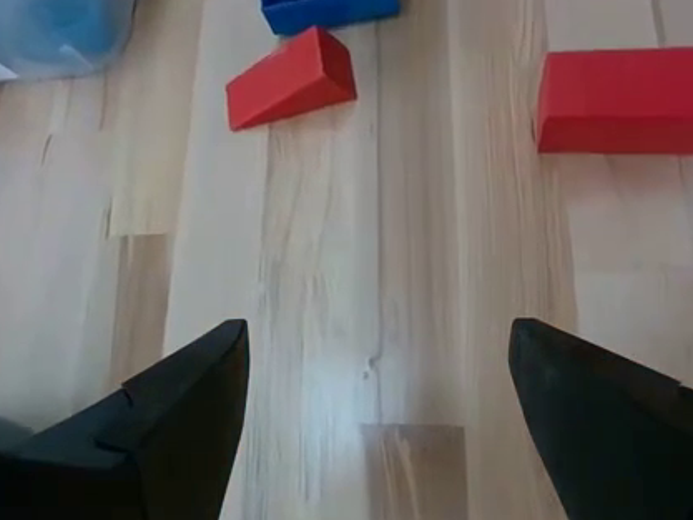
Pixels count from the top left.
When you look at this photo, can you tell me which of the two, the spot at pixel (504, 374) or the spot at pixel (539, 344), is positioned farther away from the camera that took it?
That would be the spot at pixel (504, 374).
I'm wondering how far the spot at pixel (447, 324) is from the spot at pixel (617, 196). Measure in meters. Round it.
They're about 0.08 meters apart.
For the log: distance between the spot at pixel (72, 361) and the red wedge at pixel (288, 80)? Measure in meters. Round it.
The distance is about 0.17 meters.
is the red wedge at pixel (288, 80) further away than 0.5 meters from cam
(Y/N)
N
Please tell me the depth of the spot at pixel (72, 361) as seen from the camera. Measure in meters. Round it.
It's roughly 0.25 meters from the lens.
